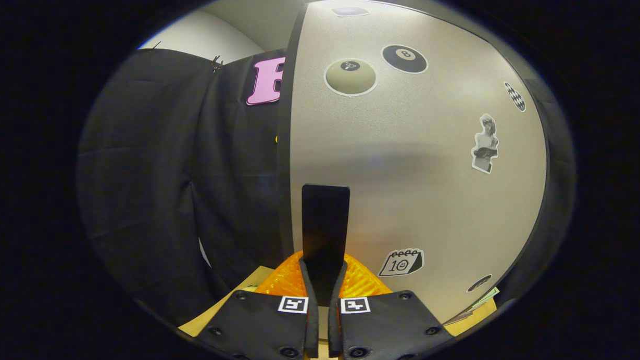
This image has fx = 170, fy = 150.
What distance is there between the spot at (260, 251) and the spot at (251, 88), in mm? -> 1030
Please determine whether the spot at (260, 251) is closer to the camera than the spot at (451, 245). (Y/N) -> N.
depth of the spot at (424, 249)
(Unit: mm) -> 116
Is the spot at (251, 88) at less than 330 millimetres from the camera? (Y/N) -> N.
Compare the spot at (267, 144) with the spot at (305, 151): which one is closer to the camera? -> spot at (305, 151)
